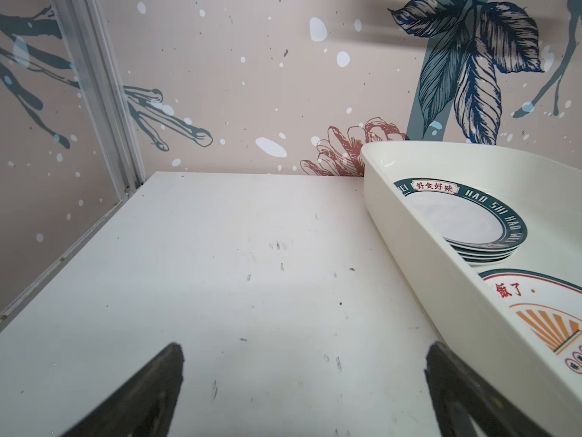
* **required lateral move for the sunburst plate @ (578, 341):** Right
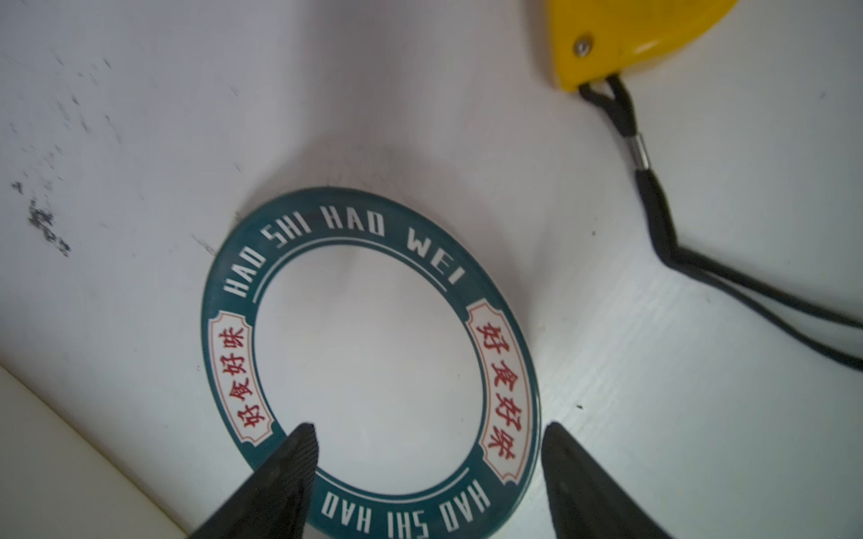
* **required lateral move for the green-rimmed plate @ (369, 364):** Left
